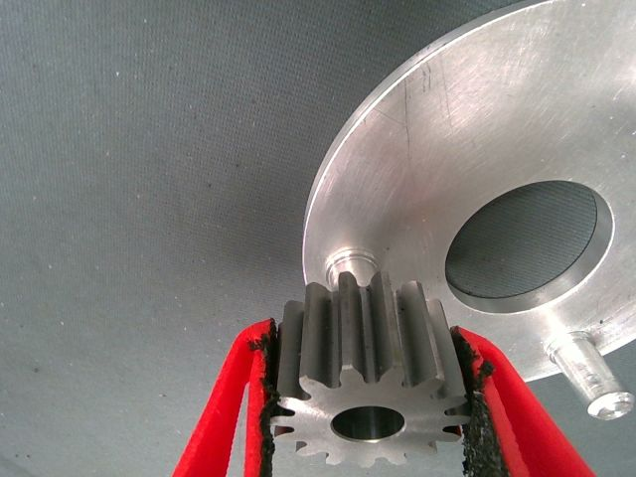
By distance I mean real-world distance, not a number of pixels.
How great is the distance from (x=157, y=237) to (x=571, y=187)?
0.386 feet

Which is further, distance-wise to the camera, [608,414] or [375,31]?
[608,414]

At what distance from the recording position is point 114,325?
13.0cm

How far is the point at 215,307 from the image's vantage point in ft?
0.418

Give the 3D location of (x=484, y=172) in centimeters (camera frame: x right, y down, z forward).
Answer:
(4.0, -1.8, 9.6)

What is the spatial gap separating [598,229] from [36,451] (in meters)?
0.241

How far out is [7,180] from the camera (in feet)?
0.324

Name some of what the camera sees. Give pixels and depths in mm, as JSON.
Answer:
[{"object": "disc", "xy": [436, 150], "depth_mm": 93}]

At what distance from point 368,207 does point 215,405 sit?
0.058 meters

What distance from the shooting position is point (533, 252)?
0.119 metres

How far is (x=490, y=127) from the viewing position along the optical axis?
90 mm

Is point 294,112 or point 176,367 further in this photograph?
point 176,367

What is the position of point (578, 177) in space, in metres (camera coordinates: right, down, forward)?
(0.066, -0.017, 0.099)

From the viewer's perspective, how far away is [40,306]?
0.124 meters

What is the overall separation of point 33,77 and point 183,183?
1.51 inches

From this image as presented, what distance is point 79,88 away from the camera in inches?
3.41

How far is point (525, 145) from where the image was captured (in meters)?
0.093

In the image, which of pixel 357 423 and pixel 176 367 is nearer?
pixel 357 423
